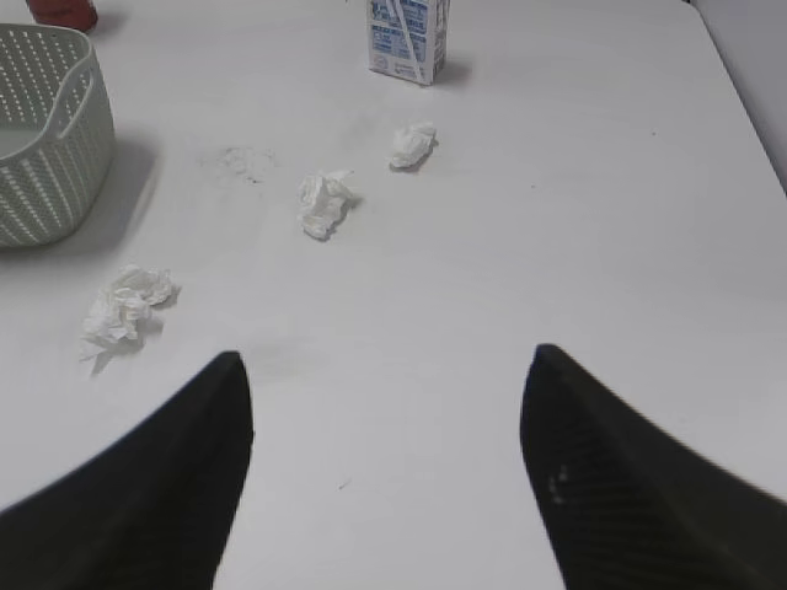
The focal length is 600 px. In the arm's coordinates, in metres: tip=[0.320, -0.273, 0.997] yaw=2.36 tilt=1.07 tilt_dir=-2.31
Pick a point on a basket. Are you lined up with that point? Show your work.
Basket: at (55, 116)
Spot straight below the gripper: (417, 588)
Offset right in the picture ≈ -0.201 m
Offset up in the picture ≈ 0.242 m
Picture right, in the arm's axes = (cos(yaw), sin(yaw)) = (cos(2.36), sin(2.36)) = (-0.710, 0.704)
Picture up, in the arm's axes = (-sin(yaw), cos(yaw)) = (-0.704, -0.710)
Move = offset right × picture right + offset up × picture up = -0.201 × (-0.710, 0.704) + 0.242 × (-0.704, -0.710) = (-0.028, -0.313) m
New position = tip + move = (0.320, -0.273) + (-0.028, -0.313) = (0.292, -0.586) m
Distance to move = √((-0.028)² + (-0.313)²) = 0.314 m
Lined up (within 0.02 m)? 0.314 ≥ 0.02, so no
